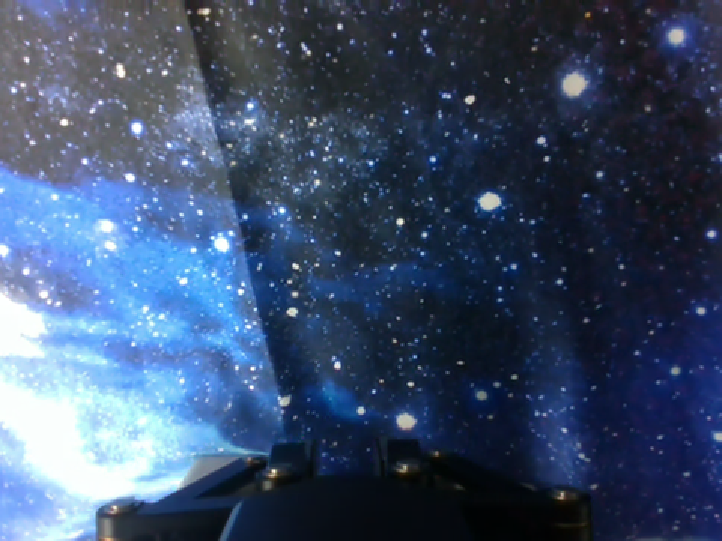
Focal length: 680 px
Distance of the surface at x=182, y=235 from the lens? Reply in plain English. The distance from the camera to the surface at x=182, y=235 is 29.3 cm.
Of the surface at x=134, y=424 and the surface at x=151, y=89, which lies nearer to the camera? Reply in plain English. Looking at the surface at x=134, y=424 and the surface at x=151, y=89, what sits nearer the lens is the surface at x=151, y=89.
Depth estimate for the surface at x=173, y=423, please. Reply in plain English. The surface at x=173, y=423 sits 33.1 cm from the camera.
